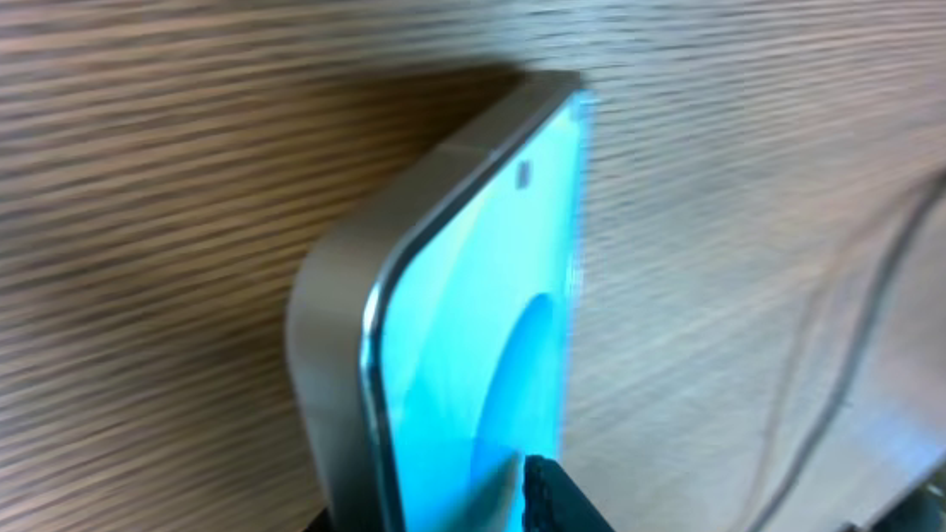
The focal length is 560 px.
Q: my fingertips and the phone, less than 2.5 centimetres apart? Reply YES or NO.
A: NO.
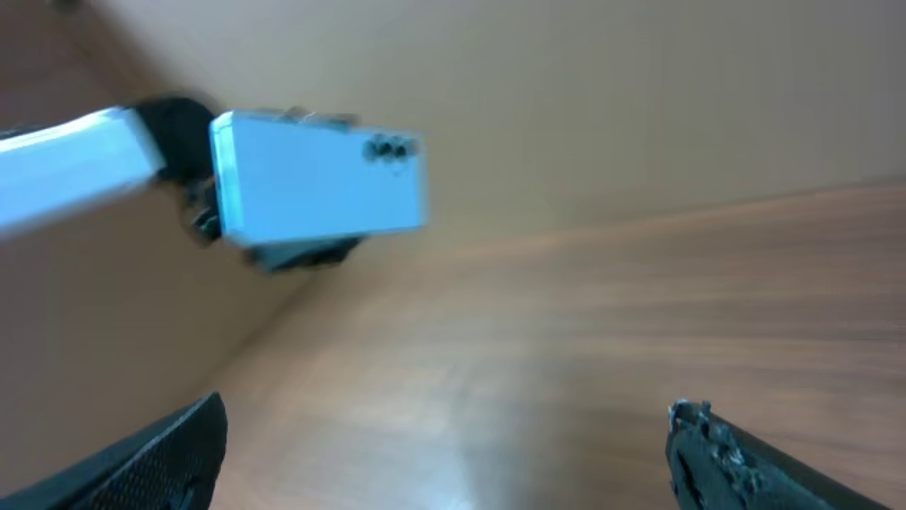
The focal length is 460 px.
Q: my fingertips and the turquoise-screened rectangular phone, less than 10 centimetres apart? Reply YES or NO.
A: NO.
